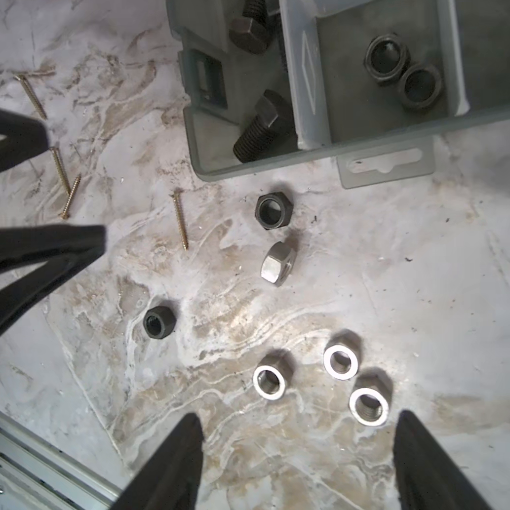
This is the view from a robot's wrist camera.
1. If this camera image were flipped horizontally twice, which side of the thin brass screw located at <21, 77> would the silver nut located at <278, 262> be on: left or right?
right
2. If someone who confuses left with right were asked to point at the object on the right here, which would they point at, the silver nut located at <278, 262> or the thin brass screw located at <21, 77>?
the thin brass screw
